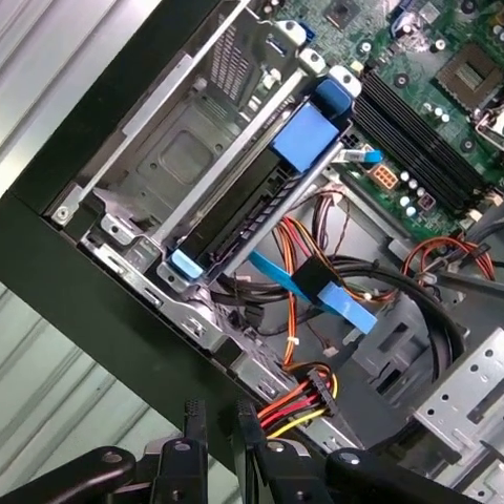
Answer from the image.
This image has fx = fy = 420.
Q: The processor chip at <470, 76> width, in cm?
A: 4.1
